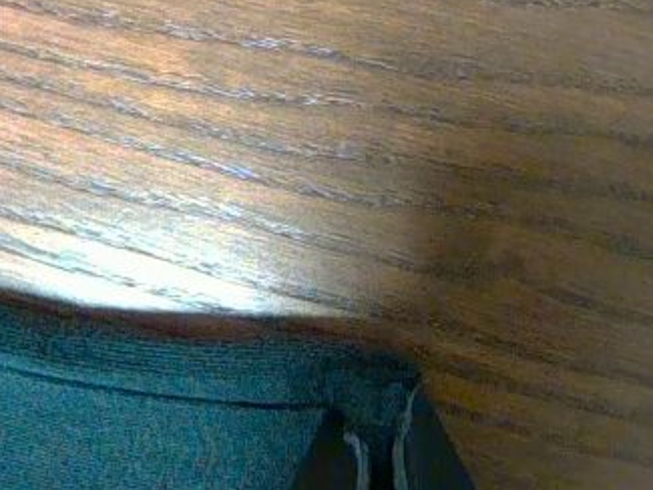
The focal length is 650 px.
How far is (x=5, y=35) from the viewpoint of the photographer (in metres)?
0.101

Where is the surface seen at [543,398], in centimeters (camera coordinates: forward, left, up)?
(9.7, -3.3, -2.3)

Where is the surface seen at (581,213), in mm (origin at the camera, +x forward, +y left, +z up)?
(92, -37, 5)

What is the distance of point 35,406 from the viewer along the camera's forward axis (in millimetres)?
107

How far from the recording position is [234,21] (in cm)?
9.6

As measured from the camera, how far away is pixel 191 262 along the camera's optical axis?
10.1 cm

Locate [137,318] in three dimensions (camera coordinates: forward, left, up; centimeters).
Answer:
(10.4, 2.9, -1.1)

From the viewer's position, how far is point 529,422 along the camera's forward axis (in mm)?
98

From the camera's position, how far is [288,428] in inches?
4.03

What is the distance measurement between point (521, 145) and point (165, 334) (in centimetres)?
6.1

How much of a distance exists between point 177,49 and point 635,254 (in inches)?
2.91

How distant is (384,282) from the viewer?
9.8cm

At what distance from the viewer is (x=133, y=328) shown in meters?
0.104

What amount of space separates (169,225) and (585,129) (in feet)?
0.208

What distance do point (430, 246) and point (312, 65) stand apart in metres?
0.032

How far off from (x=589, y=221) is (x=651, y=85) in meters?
0.021

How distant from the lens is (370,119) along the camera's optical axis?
0.095m

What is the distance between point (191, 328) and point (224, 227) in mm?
16
